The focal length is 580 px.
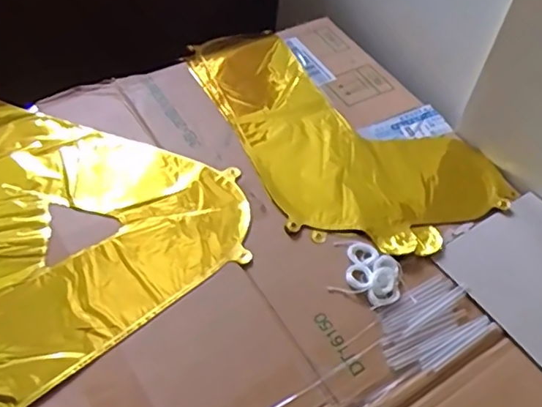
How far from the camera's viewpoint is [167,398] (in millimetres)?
483

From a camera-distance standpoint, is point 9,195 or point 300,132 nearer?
point 9,195

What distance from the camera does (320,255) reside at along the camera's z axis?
0.58 m

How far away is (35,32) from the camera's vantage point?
1.05 metres

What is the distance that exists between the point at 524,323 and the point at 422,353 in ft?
0.36

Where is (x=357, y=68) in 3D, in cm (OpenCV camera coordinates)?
(11.6, -18.1, 78.2)

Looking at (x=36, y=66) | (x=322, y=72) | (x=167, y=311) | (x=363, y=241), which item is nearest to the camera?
(x=167, y=311)

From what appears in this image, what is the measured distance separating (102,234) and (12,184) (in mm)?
125

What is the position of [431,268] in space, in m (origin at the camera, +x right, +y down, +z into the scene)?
(0.159, 0.064, 0.575)

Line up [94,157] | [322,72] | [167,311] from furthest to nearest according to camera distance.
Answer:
[322,72] → [94,157] → [167,311]

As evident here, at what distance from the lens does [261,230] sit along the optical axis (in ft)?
1.94

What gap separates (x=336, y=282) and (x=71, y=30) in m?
0.77

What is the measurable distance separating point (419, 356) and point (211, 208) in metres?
0.25

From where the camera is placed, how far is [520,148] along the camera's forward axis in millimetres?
659

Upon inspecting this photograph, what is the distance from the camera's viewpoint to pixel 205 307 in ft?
1.76

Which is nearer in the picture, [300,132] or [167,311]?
[167,311]

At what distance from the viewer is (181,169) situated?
0.63m

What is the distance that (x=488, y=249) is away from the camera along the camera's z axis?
23.56 inches

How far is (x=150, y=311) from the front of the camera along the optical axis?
531 mm

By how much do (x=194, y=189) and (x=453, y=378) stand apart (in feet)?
1.02

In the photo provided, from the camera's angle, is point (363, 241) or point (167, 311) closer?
point (167, 311)

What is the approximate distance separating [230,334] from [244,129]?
269 mm

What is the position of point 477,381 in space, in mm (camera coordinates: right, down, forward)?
(182, 156, 511)
